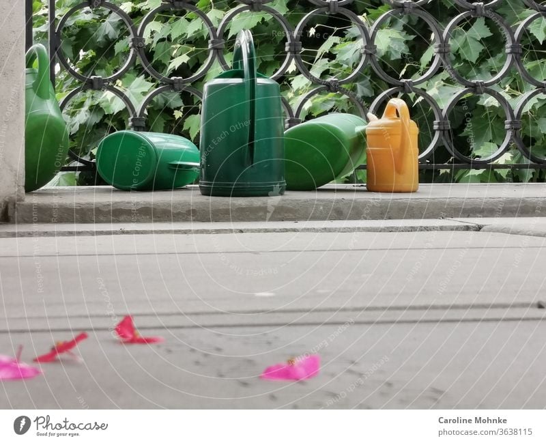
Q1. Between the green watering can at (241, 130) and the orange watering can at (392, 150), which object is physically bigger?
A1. the green watering can

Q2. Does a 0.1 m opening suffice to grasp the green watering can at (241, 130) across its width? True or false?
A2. false

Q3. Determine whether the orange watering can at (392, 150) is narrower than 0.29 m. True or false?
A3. true

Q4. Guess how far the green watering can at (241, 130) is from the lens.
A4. 2.59 m

